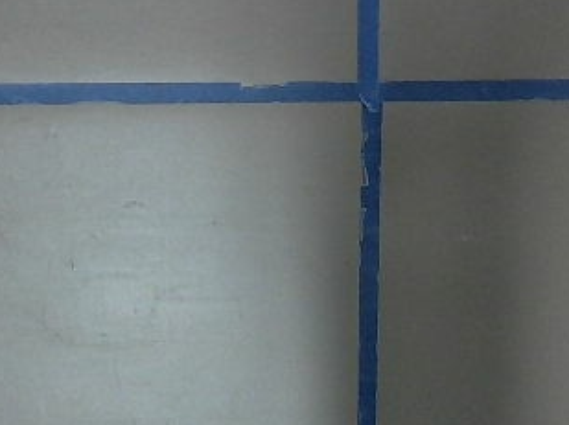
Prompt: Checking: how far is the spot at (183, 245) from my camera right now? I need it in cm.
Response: about 43.5 cm

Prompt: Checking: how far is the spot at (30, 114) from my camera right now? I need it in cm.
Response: about 42.4 cm

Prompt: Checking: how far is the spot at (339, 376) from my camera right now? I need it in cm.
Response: about 44.8 cm

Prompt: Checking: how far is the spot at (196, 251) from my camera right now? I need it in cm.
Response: about 43.6 cm

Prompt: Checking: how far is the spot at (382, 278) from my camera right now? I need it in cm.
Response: about 43.8 cm

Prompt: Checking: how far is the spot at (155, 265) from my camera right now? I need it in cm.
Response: about 43.8 cm

